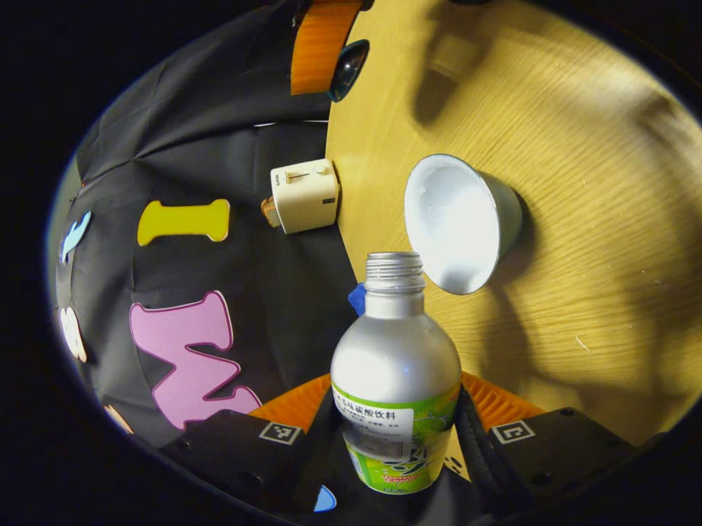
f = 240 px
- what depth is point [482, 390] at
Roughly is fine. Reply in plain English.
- It's roughly 84mm from the lens.
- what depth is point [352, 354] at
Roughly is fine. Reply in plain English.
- It's roughly 81mm from the lens.
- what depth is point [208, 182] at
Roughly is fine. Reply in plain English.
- It's roughly 542mm from the lens.
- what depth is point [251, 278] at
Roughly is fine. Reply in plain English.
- It's roughly 494mm from the lens.
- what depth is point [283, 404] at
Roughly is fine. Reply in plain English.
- It's roughly 87mm from the lens.
